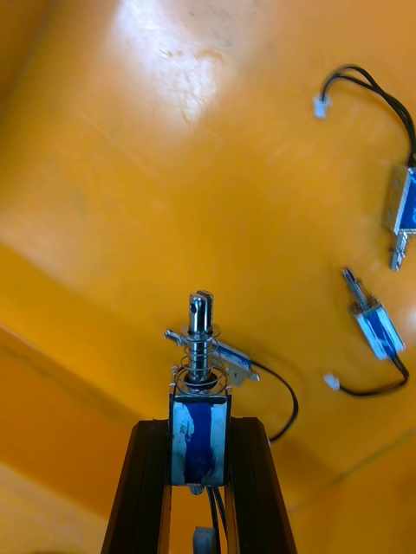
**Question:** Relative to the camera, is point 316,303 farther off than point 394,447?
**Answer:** no

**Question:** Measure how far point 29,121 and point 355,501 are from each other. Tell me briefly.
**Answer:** Going straight from point 29,121 to point 355,501 covers 11.7 inches.

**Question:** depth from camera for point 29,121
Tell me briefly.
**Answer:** In camera coordinates, point 29,121 has a depth of 6.4 inches.

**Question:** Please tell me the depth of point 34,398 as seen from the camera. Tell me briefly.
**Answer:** Along the camera's viewing axis, point 34,398 is 7.6 inches out.

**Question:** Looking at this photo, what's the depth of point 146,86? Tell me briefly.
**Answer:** Point 146,86 is at a depth of 6.1 inches.

